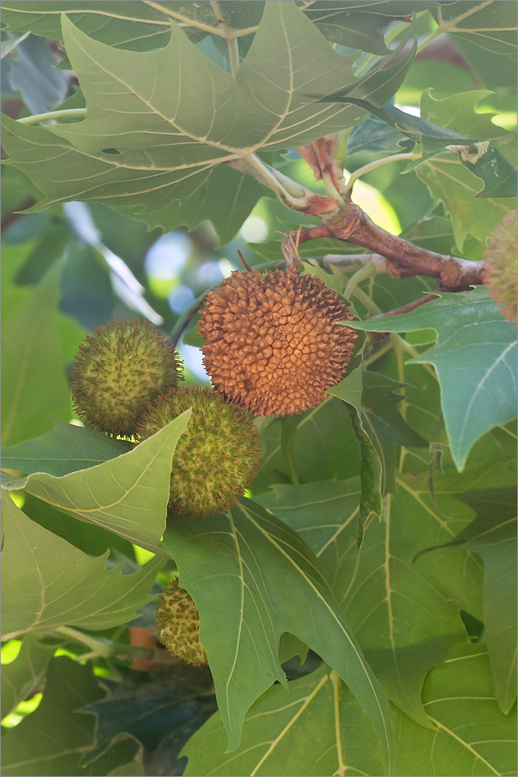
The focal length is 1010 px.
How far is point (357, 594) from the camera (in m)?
0.24
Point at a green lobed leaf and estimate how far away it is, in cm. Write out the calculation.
Position in the image: (261, 609)
Edge pixels: (184, 518), (386, 758)
Span in the image = √((386 − 184)² + (758 − 518)²) = 314 px
Actual span ≈ 6.2 cm
Distance = focal length × actual span ÷ span in the image = 1010 × 6.2 ÷ 314 = 19.9 cm
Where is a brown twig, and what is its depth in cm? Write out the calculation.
Position in the image: (397, 250)
Edge pixels: (310, 227), (481, 282)
Span in the image = √((481 − 310)² + (282 − 227)²) = 180 px
Actual span ≈ 3.9 cm
Distance = focal length × actual span ÷ span in the image = 1010 × 3.9 ÷ 180 = 21.9 cm
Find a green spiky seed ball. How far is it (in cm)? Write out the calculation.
Position in the image: (205, 451)
Edge pixels: (185, 387), (224, 510)
Span in the image = √((224 − 185)² + (510 − 387)²) = 129 px
Actual span ≈ 2.6 cm
Distance = focal length × actual span ÷ span in the image = 1010 × 2.6 ÷ 129 = 20.4 cm
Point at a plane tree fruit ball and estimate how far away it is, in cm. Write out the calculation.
Position in the image: (275, 340)
Edge pixels: (200, 323), (349, 357)
Span in the image = √((349 − 200)² + (357 − 323)²) = 153 px
Actual span ≈ 3.0 cm
Distance = focal length × actual span ÷ span in the image = 1010 × 3.0 ÷ 153 = 19.8 cm
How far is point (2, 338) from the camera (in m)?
0.28
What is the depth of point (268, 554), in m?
0.21
